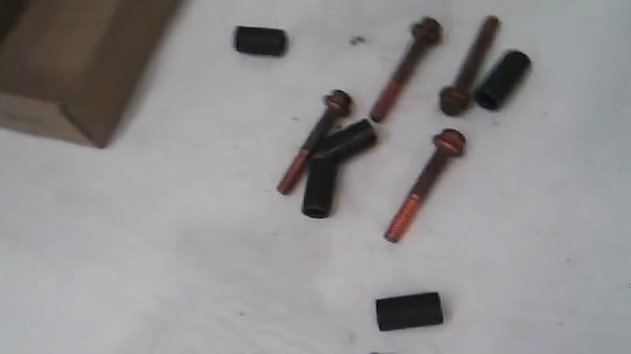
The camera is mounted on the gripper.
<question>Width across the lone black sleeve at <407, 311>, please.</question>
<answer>1.8 cm</answer>
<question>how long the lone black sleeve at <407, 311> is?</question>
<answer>3.4 cm</answer>
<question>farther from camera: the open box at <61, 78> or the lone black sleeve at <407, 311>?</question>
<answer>The open box</answer>
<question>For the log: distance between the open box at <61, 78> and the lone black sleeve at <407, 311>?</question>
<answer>31.8 cm</answer>
